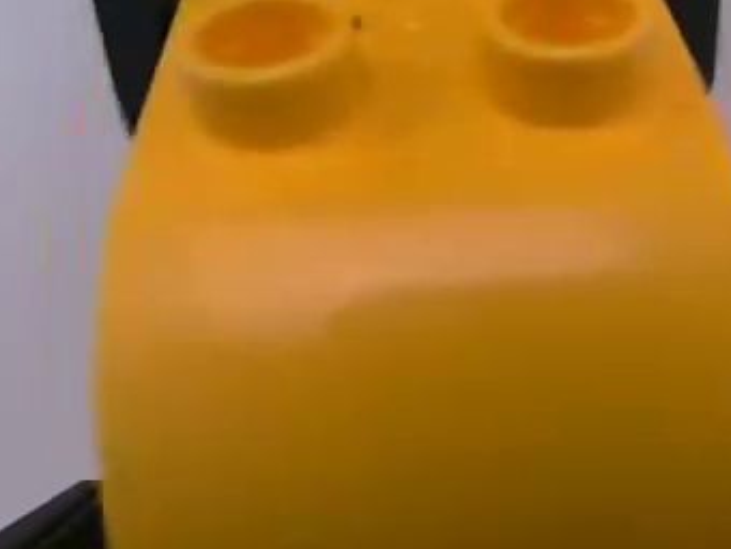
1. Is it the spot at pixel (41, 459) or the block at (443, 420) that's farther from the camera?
The spot at pixel (41, 459)
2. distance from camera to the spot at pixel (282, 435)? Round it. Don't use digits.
Four centimetres
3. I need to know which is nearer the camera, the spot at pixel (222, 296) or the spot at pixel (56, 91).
The spot at pixel (222, 296)
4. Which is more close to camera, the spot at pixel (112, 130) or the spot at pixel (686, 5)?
The spot at pixel (686, 5)
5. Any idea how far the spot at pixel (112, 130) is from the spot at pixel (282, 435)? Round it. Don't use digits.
Thirteen centimetres
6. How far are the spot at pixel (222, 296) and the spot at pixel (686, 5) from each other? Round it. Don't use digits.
Five centimetres
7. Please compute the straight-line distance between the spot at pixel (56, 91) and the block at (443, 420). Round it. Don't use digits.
Fourteen centimetres
